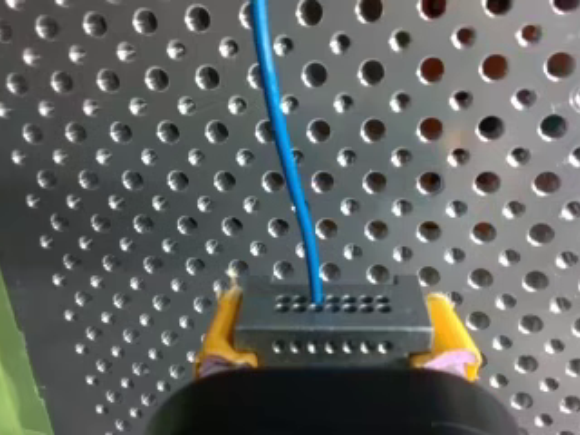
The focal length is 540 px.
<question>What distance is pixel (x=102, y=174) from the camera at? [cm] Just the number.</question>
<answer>23.3</answer>
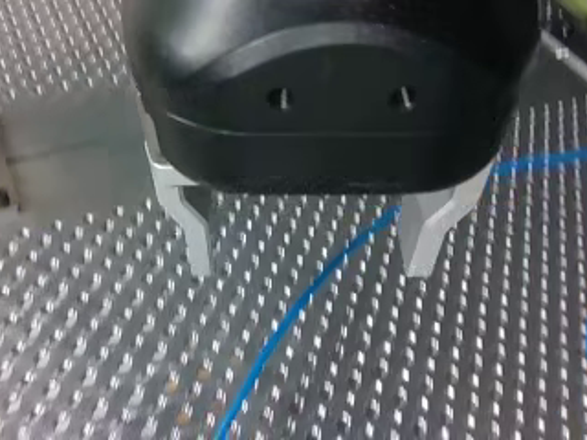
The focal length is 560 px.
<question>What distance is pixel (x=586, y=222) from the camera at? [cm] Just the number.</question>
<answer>46.2</answer>
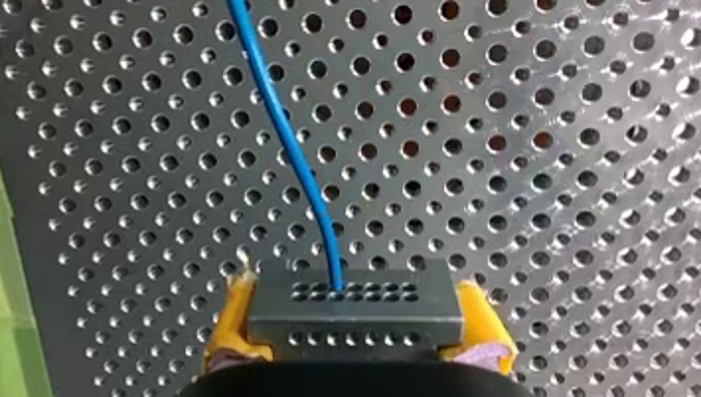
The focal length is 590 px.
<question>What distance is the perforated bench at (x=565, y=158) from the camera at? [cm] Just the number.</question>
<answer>28.0</answer>
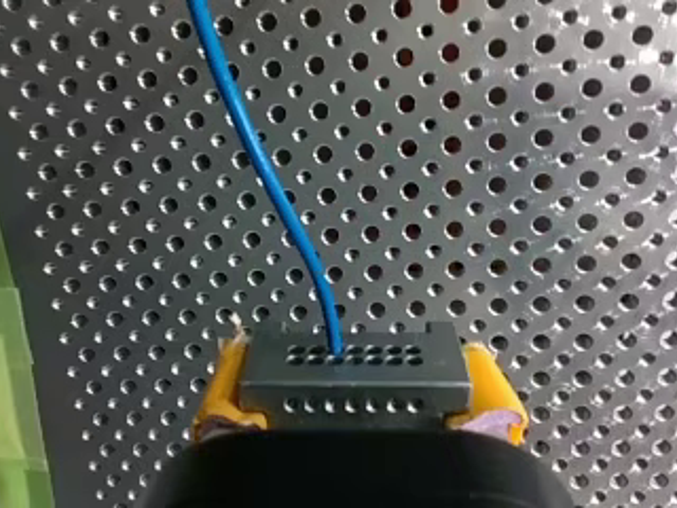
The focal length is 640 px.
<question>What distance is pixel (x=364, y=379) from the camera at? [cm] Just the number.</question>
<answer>10.8</answer>
